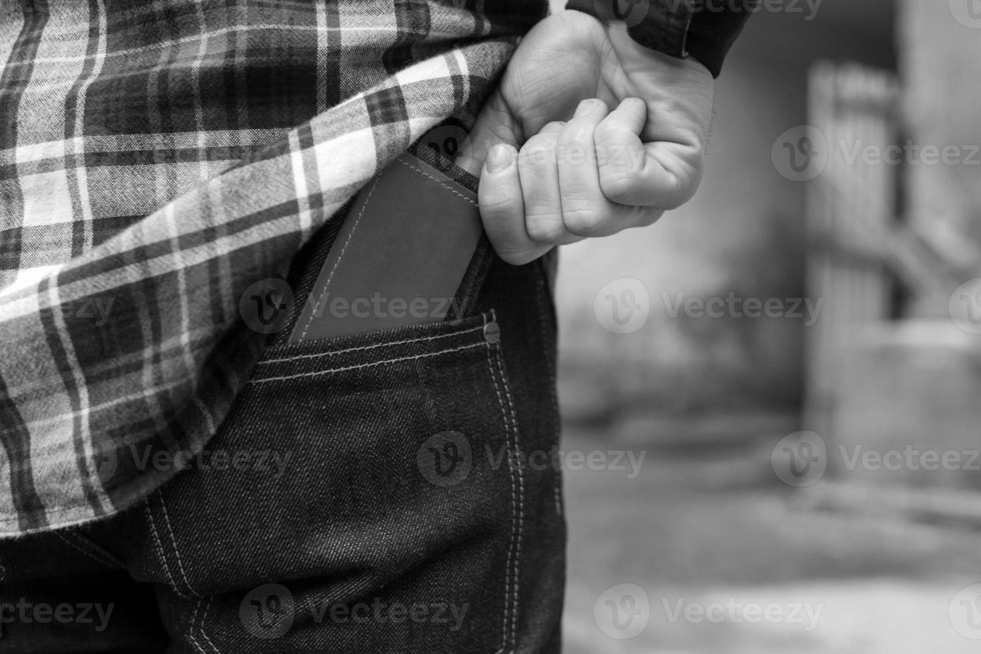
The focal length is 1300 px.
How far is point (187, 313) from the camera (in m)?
0.650
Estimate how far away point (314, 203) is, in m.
0.662
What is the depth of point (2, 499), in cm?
65.5
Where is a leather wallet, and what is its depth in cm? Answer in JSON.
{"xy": [396, 255], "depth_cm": 70.5}
